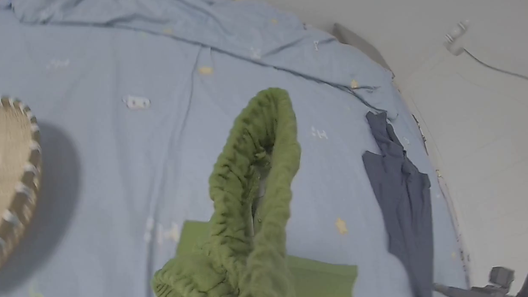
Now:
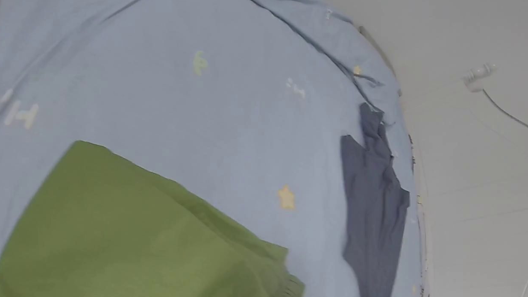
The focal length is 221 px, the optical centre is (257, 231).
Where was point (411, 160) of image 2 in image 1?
[421, 139]
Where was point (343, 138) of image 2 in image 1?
[363, 156]
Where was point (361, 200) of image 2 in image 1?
[390, 202]
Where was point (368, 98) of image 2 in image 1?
[370, 104]
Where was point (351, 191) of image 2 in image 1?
[381, 198]
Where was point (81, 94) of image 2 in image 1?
[199, 205]
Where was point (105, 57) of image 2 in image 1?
[198, 171]
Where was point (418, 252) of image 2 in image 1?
[449, 221]
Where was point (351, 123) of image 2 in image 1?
[365, 137]
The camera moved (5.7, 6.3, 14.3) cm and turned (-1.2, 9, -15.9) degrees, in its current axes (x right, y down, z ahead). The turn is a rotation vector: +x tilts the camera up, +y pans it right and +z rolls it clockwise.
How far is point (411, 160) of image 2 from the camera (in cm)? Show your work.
In image 1: (421, 139)
Lens distortion: too large to triangulate
Depth by eye ≈ 82.1 cm
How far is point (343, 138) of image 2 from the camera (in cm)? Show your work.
In image 1: (363, 156)
Lens distortion: too large to triangulate
Depth by eye ≈ 44.6 cm
